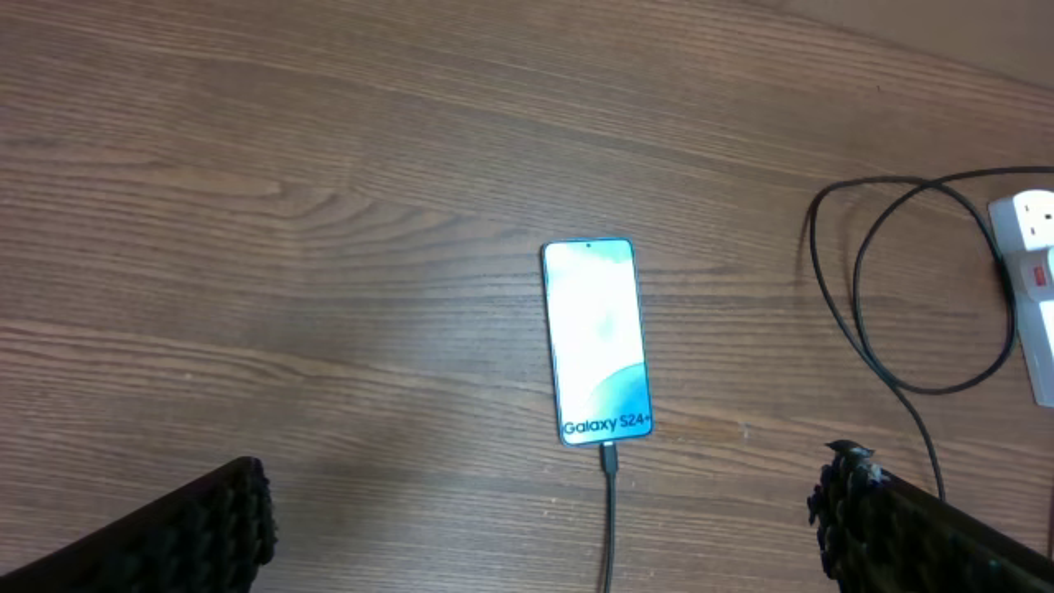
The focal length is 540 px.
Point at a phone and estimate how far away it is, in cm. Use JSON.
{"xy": [587, 264], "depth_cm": 42.1}
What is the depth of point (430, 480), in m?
0.39
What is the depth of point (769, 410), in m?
0.45
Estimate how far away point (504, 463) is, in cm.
39.9
